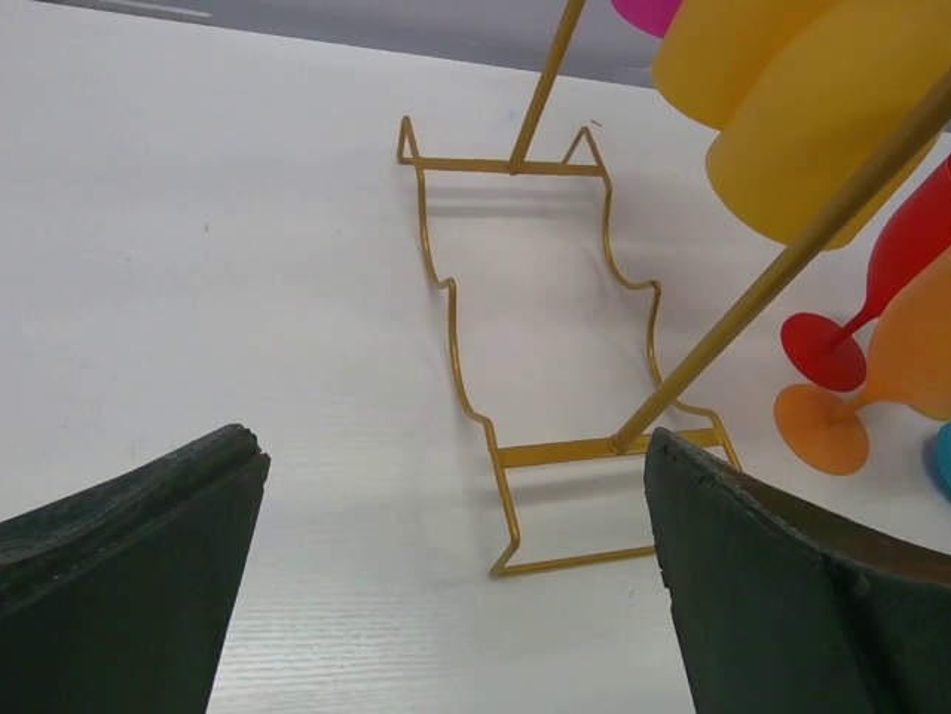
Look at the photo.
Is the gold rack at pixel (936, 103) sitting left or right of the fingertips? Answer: right
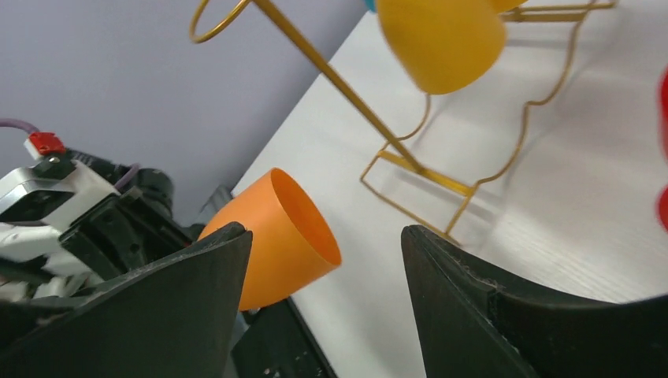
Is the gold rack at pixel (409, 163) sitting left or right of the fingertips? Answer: right
